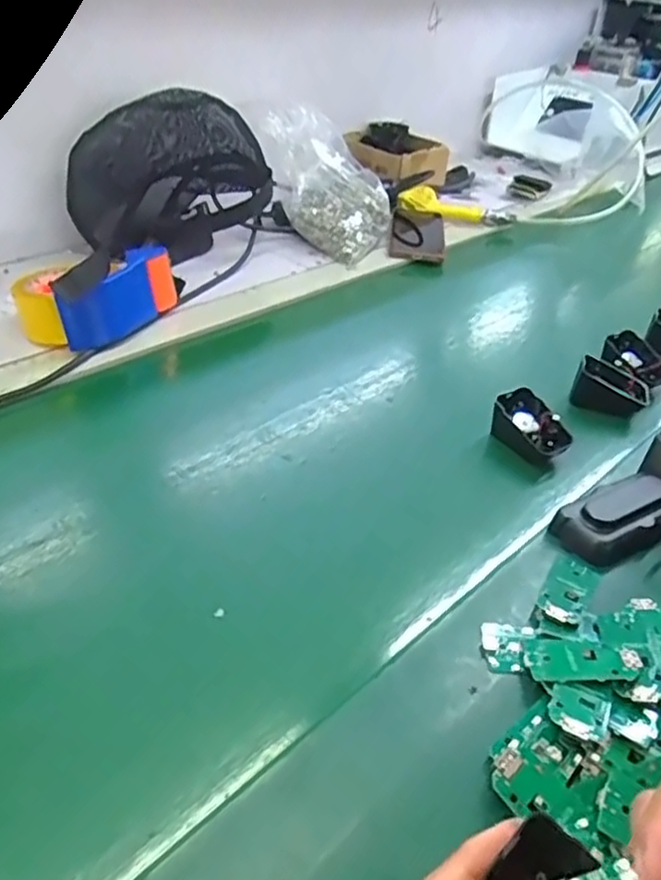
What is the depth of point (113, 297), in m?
0.65
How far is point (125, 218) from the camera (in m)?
0.77
